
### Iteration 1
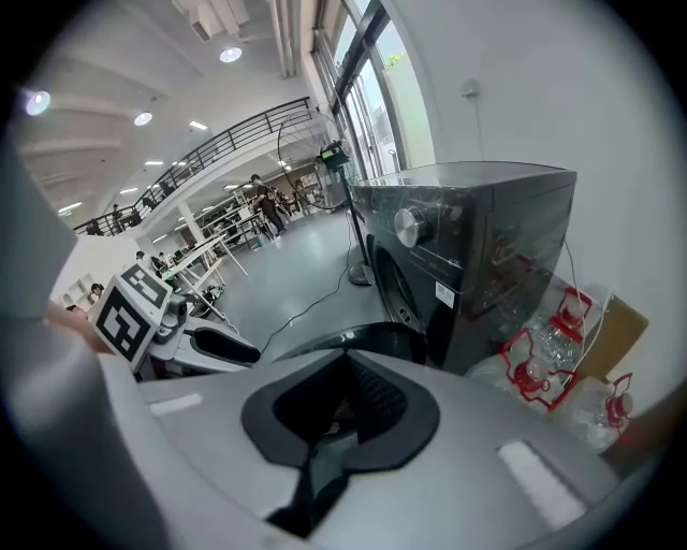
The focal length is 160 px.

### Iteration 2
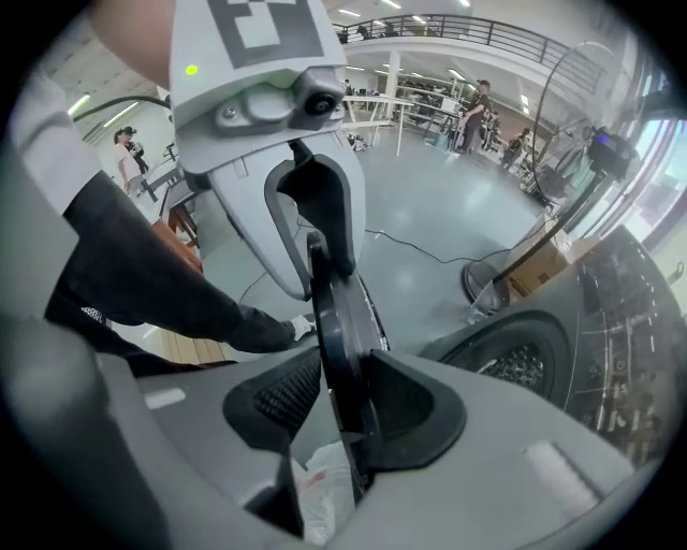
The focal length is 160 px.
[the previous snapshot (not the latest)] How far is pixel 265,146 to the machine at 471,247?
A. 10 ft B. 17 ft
B
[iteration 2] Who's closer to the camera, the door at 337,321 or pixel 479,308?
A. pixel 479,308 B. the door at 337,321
B
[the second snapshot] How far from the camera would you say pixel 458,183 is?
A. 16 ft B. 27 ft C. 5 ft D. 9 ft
C
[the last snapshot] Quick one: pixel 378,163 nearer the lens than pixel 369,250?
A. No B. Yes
A
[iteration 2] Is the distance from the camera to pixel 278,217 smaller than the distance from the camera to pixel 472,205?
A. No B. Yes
B
